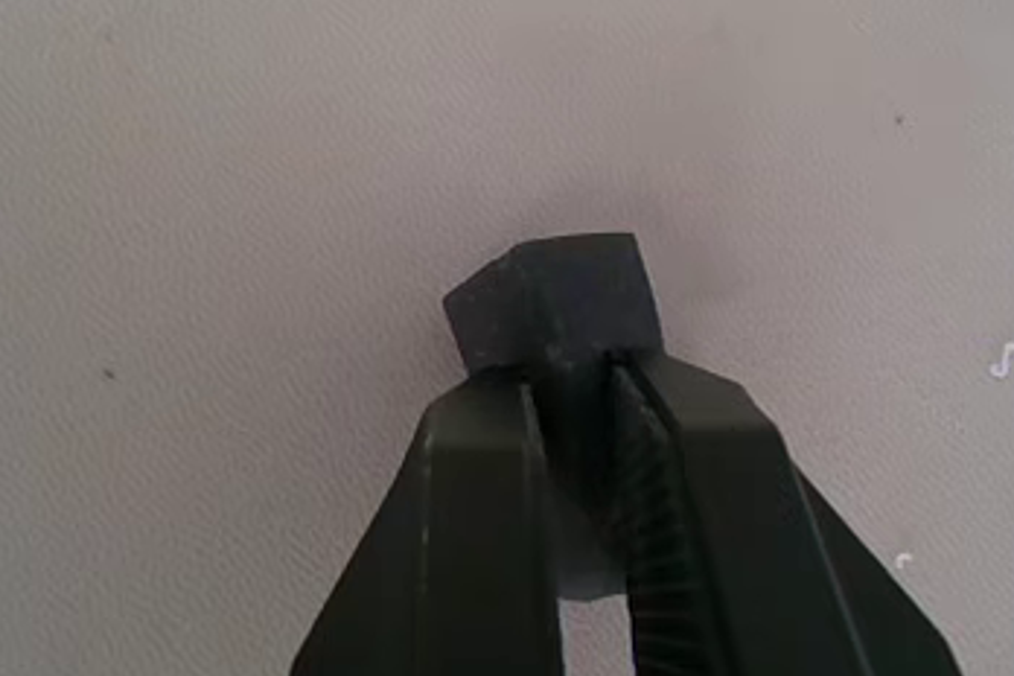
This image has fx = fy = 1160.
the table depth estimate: 108 mm
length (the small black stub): 19 mm
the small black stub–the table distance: 59 mm
